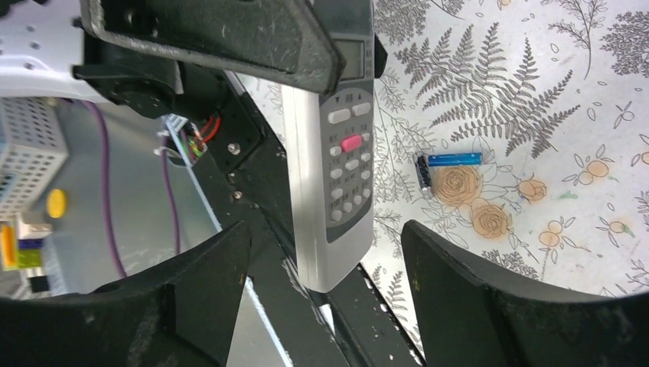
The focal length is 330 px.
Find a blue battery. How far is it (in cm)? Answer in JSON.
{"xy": [467, 158], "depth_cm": 27.2}
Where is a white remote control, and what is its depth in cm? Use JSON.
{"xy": [327, 120], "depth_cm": 12.7}
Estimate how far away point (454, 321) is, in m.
0.086
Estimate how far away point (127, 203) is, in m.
0.485
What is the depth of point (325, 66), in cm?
10.4
